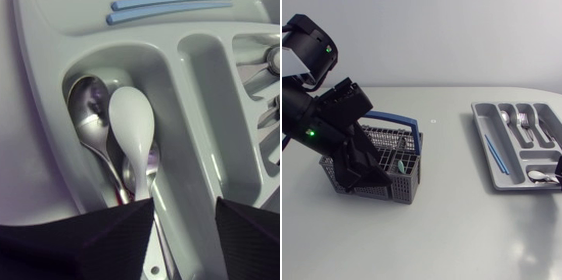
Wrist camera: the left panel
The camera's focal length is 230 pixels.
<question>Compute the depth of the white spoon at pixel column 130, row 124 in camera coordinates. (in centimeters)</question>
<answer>12.6 centimeters.</answer>
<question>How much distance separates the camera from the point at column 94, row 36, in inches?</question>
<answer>3.9 inches.</answer>
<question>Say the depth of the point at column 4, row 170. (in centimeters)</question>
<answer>10.7 centimeters.</answer>
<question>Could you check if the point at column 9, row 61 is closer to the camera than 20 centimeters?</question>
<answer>Yep.</answer>
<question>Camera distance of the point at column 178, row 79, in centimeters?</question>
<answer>12.2 centimeters.</answer>
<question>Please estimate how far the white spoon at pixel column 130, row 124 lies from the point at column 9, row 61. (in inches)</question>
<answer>3.1 inches.</answer>
